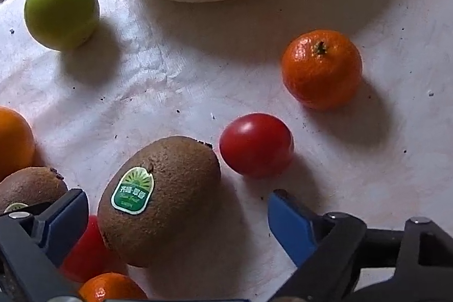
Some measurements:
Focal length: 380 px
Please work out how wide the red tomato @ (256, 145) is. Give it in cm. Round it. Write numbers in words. Three centimetres.
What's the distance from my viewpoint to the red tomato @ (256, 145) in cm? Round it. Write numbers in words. Sixteen centimetres.
